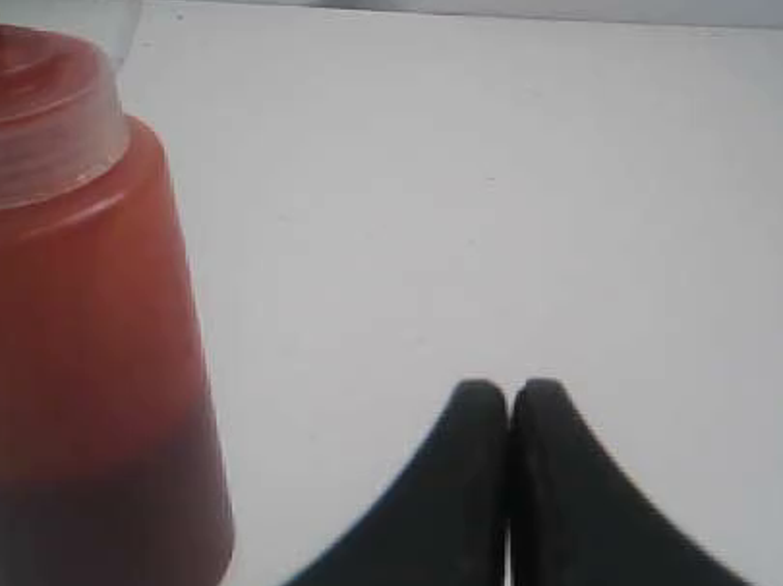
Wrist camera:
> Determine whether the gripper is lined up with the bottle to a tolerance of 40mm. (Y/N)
N
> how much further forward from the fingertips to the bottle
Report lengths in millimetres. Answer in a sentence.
Looking down the gripper's axis, the fingertips are behind the bottle by 94mm.
